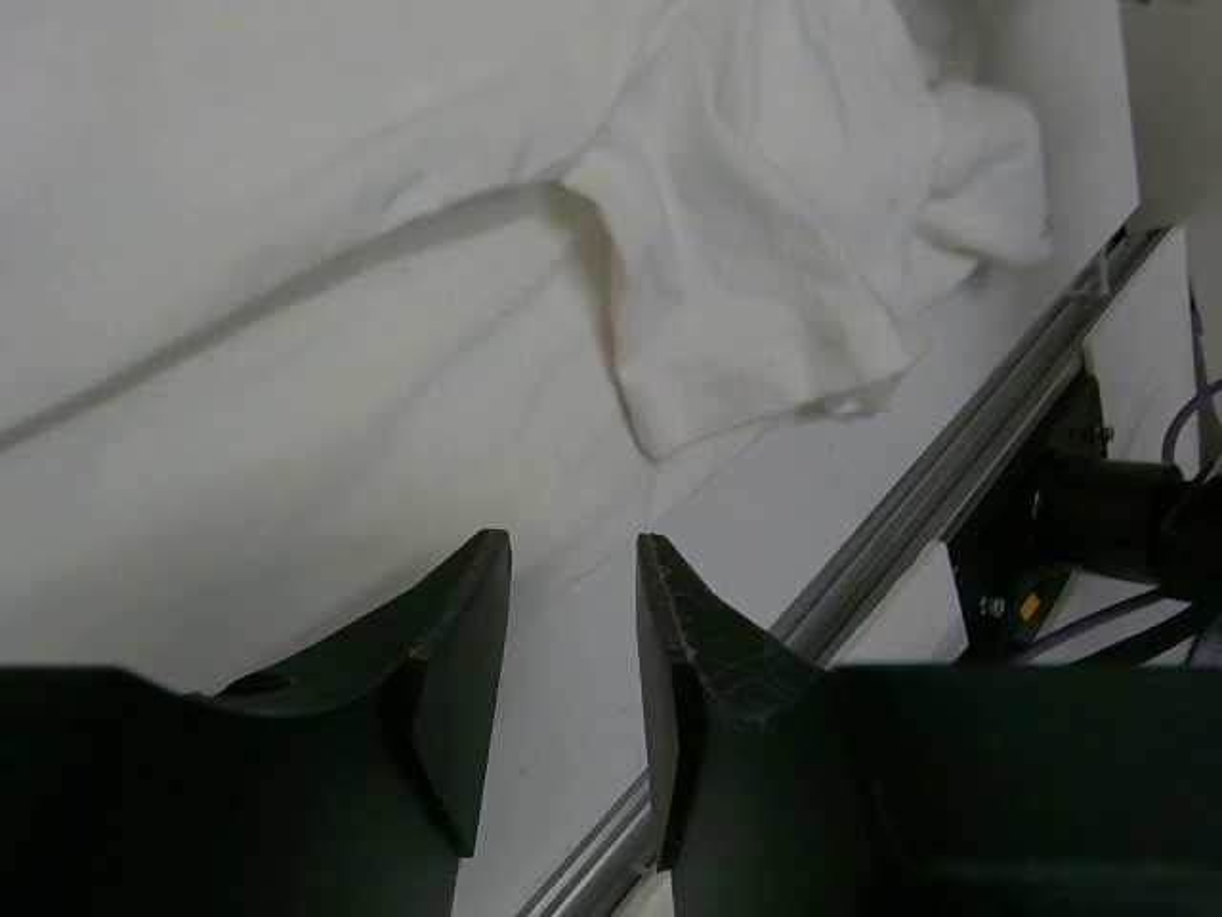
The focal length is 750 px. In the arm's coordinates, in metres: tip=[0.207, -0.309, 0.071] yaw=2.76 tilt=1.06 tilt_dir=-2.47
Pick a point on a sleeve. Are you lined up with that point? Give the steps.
Sleeve: at (762, 287)
Where the gripper would land if lowered straight down: (442, 528)
Error right in the picture ≈ 0.117 m
Error up in the picture ≈ 0.075 m
Picture right, in the arm's axes = (cos(yaw), sin(yaw)) = (cos(2.76), sin(2.76)) = (-0.928, 0.372)
Picture up, in the arm's axes = (-sin(yaw), cos(yaw)) = (-0.372, -0.928)
Move = error right · picture right + error up · picture up = 0.117 · (-0.928, 0.372) + 0.075 · (-0.372, -0.928) = (-0.136, -0.026) m
Goal = tip + move = (0.207, -0.309) + (-0.136, -0.026) = (0.071, -0.335) m
Distance to move = √((-0.136)² + (-0.026)²) = 0.138 m
Lined up (within 0.02 m)? 0.138 ≥ 0.02, so no
